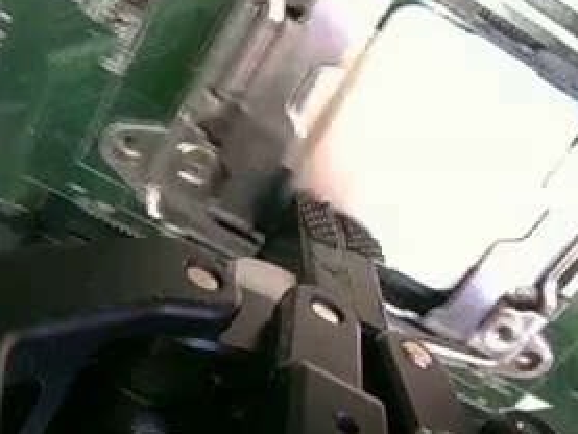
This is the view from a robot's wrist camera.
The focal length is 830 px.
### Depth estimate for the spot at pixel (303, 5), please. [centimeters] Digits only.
13.9

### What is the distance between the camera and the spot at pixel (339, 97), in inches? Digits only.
5.6

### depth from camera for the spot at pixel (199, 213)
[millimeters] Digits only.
156

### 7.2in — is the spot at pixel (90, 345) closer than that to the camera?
Yes.

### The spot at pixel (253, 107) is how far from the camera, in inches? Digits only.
5.7

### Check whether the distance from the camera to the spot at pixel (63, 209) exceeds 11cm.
Yes.

